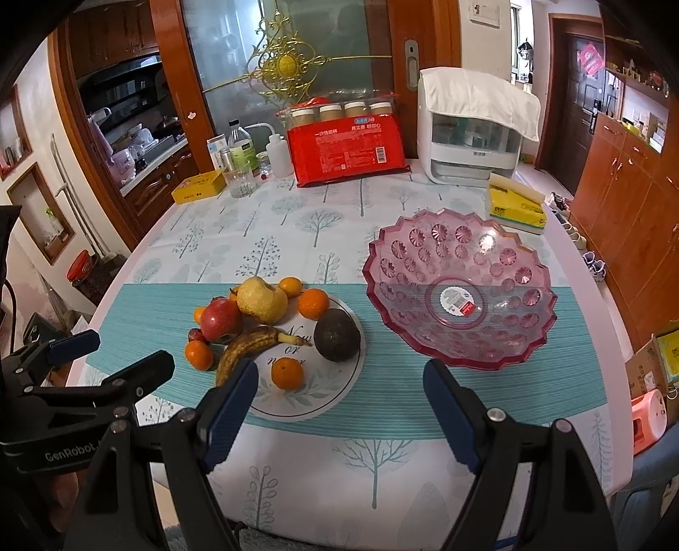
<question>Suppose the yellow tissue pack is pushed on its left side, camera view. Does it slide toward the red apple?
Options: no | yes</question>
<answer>no</answer>
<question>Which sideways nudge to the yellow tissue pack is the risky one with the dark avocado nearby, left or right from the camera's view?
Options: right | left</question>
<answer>left</answer>
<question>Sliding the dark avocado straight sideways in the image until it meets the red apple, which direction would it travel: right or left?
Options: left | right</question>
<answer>left</answer>
